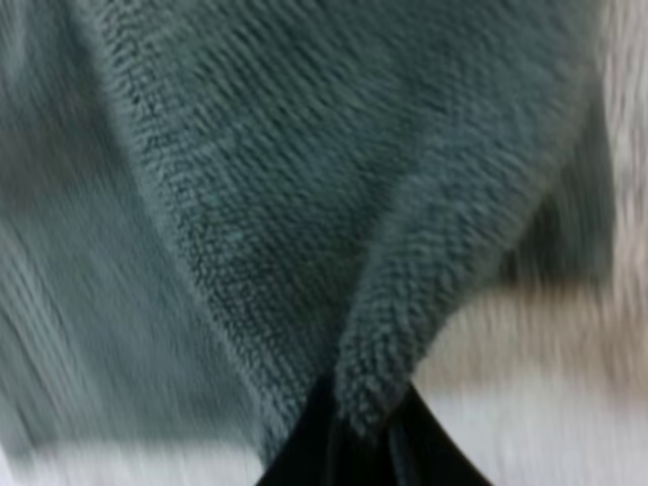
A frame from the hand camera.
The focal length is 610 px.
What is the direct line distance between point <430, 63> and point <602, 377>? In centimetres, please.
About 7.9cm
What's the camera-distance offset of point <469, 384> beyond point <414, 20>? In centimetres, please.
About 2.2cm
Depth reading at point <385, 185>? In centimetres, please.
About 12.7cm
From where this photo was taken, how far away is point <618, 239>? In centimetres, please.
About 13.3cm
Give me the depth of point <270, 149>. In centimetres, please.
About 13.1cm
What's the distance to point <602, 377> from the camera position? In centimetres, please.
About 13.9cm
